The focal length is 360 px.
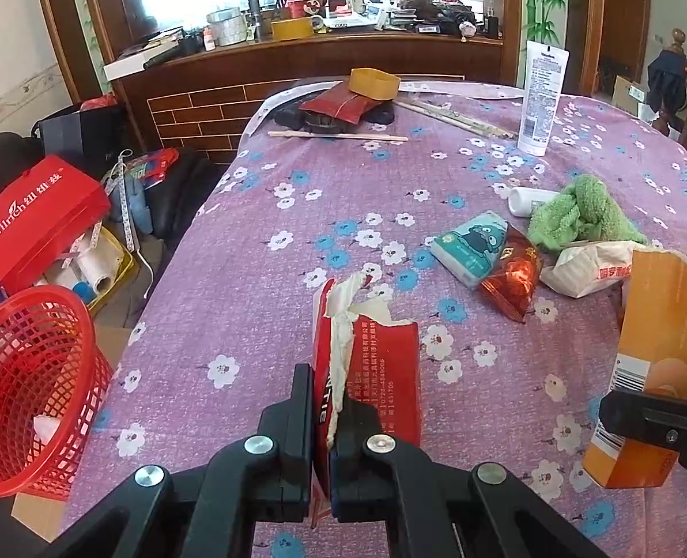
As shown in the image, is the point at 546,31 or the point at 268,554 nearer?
the point at 268,554

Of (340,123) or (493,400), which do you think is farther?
(340,123)

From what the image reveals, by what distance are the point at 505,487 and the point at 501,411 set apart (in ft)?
0.51

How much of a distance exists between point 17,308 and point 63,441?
0.18m

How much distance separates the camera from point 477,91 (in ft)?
1.91

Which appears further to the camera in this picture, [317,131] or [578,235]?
[317,131]

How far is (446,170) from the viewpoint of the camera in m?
0.40

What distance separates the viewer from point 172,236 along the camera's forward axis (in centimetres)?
86.6

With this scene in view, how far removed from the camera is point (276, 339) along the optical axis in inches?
9.73

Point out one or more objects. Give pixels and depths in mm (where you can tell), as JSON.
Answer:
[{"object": "red mesh basket", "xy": [17, 388]}, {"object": "red foil wrapper", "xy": [512, 279], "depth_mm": 235}, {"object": "torn red carton", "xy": [368, 359], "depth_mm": 137}, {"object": "purple flowered table", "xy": [264, 267], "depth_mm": 299}, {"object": "teal packet", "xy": [472, 244], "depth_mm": 271}, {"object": "red box", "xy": [40, 221], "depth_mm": 595}]

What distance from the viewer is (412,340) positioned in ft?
0.48

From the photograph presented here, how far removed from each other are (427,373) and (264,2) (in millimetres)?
1071

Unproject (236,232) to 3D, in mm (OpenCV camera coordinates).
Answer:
(-102, -45, 327)

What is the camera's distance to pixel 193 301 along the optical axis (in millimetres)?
272

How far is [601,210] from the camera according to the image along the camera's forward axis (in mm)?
255

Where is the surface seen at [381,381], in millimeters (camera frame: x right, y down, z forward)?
(15, 40, 134)

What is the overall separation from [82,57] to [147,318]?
53.76 inches

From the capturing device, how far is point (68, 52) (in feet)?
2.66
